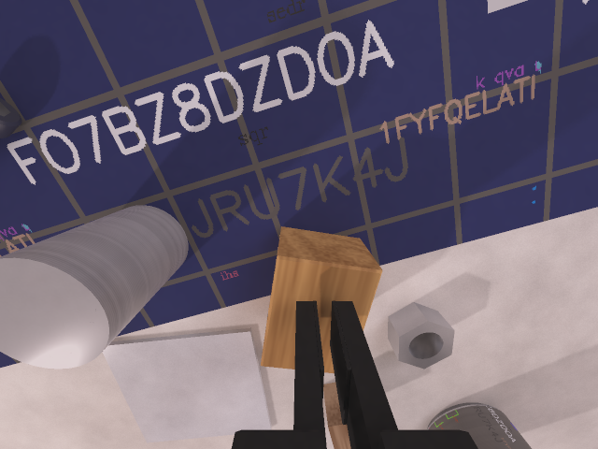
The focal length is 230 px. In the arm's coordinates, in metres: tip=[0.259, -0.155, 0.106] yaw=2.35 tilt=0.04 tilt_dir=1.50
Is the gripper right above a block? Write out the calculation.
Block: pixel (319, 280)
Where the gripper would land: (321, 313)
Gap right in the image: about -0.002 m
Gap up in the image: about 0.017 m
Image right, in the arm's axes = (cos(yaw), sin(yaw)) = (cos(2.35), sin(2.35)) = (-0.703, 0.711)
Image up, in the arm's axes = (-sin(yaw), cos(yaw)) = (-0.711, -0.703)
Move = gap right * image right + gap up * image up = -0.002 * (-0.703, 0.711) + 0.017 * (-0.711, -0.703) = (-0.011, -0.013) m
New position = tip + move = (0.259, -0.155) + (-0.011, -0.013) = (0.248, -0.168) m
Length of the move = sqrt((-0.011)^2 + (-0.013)^2) = 0.017 m
Lined up (within 0.02 m)? 0.017 < 0.02, so yes
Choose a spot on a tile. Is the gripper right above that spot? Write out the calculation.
Tile: pixel (191, 383)
Where the gripper would land: (321, 313)
Gap right in the image: about -0.084 m
Gap up in the image: about -0.087 m
Image right, in the arm's axes = (cos(yaw), sin(yaw)) = (cos(2.35), sin(2.35)) = (-0.703, 0.711)
Image up, in the arm's axes = (-sin(yaw), cos(yaw)) = (-0.711, -0.703)
Move = gap right * image right + gap up * image up = -0.084 * (-0.703, 0.711) + (-0.087) * (-0.711, -0.703) = (0.121, 0.001) m
New position = tip + move = (0.259, -0.155) + (0.121, 0.001) = (0.380, -0.154) m
Length of the move = sqrt(0.121^2 + 0.001^2) = 0.121 m
Lined up (within 0.02 m)? 0.121 >= 0.02, so no
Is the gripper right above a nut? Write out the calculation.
Nut: pixel (424, 343)
Where the gripper would land: (321, 313)
Gap right in the image: about 0.071 m
Gap up in the image: about -0.050 m
Image right, in the arm's axes = (cos(yaw), sin(yaw)) = (cos(2.35), sin(2.35)) = (-0.703, 0.711)
Image up, in the arm's axes = (-sin(yaw), cos(yaw)) = (-0.711, -0.703)
Move = gap right * image right + gap up * image up = 0.071 * (-0.703, 0.711) + (-0.050) * (-0.711, -0.703) = (-0.014, 0.086) m
New position = tip + move = (0.259, -0.155) + (-0.014, 0.086) = (0.245, -0.069) m
Length of the move = sqrt((-0.014)^2 + 0.086^2) = 0.087 m
Lined up (within 0.02 m)? 0.087 >= 0.02, so no
